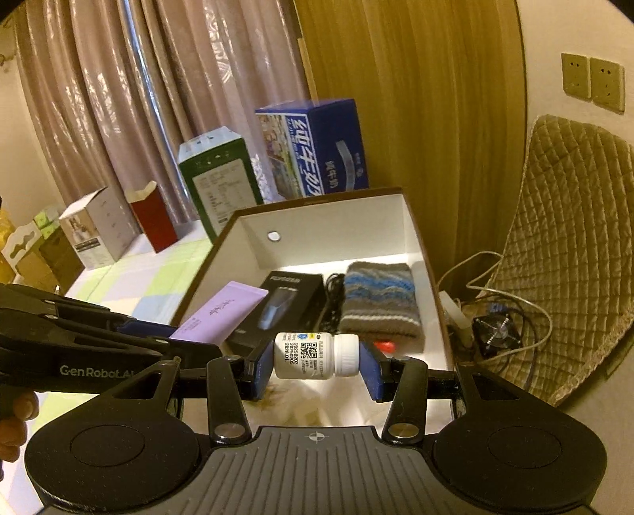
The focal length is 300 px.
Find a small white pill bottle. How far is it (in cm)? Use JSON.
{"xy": [300, 355], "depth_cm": 13.8}
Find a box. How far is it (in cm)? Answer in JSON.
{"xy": [214, 161], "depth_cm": 46.8}
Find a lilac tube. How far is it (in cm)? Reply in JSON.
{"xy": [228, 308], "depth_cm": 19.8}
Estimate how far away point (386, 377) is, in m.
0.097
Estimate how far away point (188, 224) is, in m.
0.728
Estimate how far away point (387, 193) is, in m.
0.382
